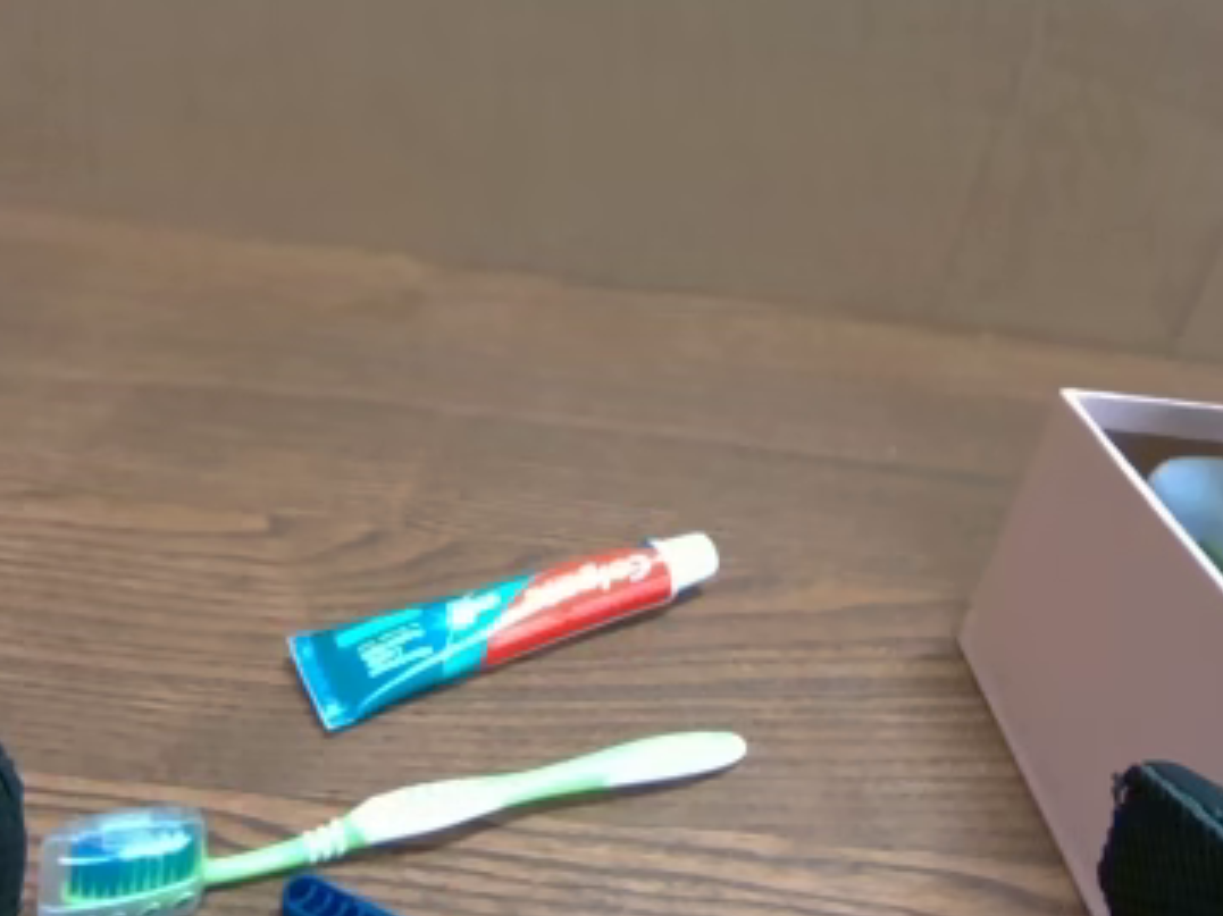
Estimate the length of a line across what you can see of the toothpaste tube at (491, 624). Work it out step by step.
Actual size ≈ 14.4 cm
Edge pixels: (305, 687), (712, 551)
Size in pixels = √((712 − 305)² + (687 − 551)²) = 429 px
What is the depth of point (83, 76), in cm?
56.1
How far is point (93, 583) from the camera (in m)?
0.354
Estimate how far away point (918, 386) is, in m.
0.562
